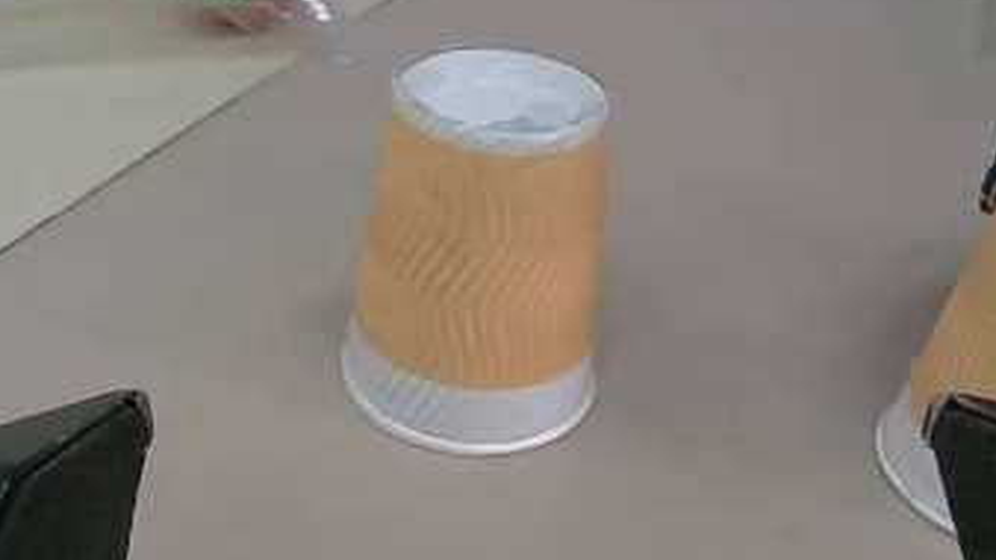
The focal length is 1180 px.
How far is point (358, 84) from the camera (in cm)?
47.9
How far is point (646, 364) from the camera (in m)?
0.333
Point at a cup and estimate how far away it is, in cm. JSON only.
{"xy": [470, 358], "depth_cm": 29.0}
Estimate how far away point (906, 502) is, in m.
0.290
